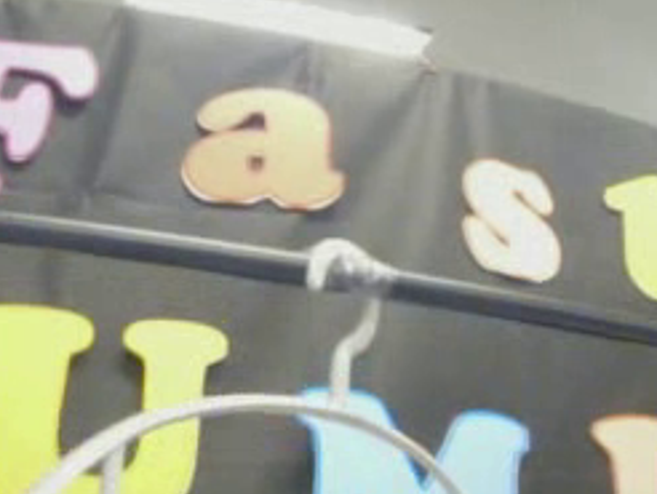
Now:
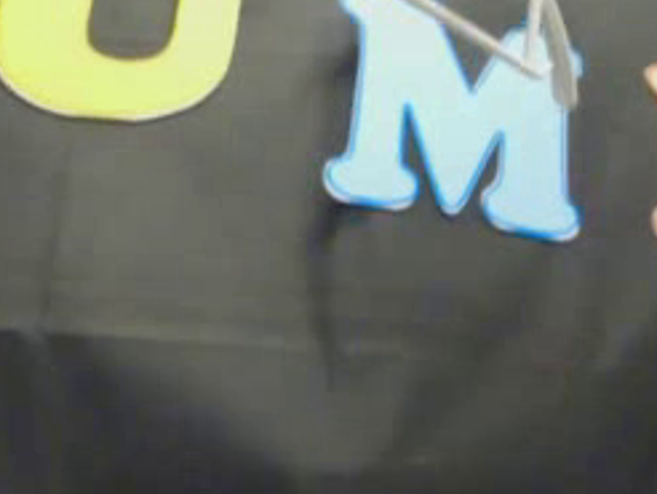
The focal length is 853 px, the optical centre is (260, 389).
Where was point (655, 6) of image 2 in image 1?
[597, 359]
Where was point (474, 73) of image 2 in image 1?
[423, 472]
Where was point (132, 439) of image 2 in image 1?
out of view
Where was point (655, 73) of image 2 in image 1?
[601, 428]
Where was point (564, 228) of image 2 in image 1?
out of view
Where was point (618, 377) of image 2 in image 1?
out of view
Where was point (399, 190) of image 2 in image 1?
out of view
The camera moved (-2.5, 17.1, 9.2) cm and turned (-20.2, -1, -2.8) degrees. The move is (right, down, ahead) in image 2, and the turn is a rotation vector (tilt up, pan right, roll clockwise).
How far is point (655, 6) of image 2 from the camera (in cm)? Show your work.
Same point in image 1: (597, 359)
Lens distortion: too large to triangulate
Depth ≈ 95.3 cm
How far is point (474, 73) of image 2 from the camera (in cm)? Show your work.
Same point in image 1: (423, 472)
Lens distortion: too large to triangulate
Depth ≈ 93.0 cm
